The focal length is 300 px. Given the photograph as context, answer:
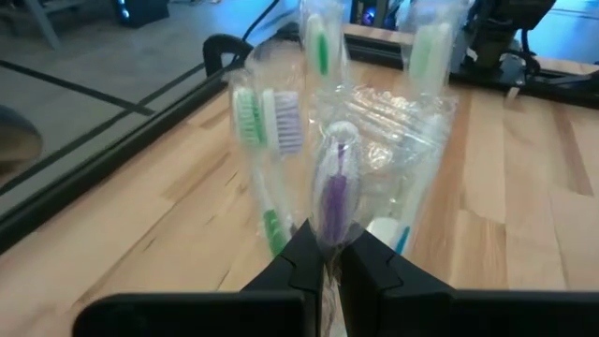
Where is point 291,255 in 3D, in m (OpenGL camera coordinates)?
(-0.002, -0.020, -0.073)

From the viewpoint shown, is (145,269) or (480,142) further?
(480,142)

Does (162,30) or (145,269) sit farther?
(162,30)

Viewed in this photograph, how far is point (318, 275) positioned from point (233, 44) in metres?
0.529

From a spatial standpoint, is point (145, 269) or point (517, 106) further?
point (517, 106)

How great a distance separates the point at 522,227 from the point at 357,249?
29.5 cm

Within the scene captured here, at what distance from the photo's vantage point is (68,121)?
1.879 meters

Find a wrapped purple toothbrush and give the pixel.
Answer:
(334, 192)

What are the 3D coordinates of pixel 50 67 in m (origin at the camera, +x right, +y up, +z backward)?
(-2.030, 0.838, -2.422)

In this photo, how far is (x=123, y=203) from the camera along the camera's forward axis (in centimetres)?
30.6

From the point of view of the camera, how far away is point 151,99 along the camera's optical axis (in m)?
2.075

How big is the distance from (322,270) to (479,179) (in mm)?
333

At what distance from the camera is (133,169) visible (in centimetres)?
34.2

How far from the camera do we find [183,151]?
0.367 m

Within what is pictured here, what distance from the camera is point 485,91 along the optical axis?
1.590 feet

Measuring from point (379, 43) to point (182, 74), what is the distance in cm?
212.9

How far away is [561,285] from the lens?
0.815 ft

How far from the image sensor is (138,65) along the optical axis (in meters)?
2.449
